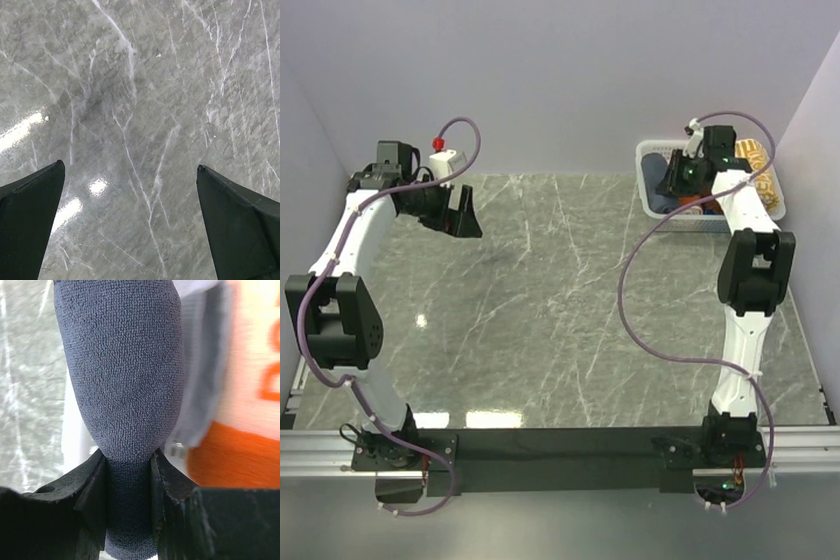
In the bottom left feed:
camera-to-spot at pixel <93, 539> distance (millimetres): 84
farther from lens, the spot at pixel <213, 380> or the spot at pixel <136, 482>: spot at pixel <213, 380>
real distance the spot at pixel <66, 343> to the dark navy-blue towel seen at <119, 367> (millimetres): 27
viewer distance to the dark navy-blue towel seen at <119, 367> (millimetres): 100
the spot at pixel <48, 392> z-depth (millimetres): 303
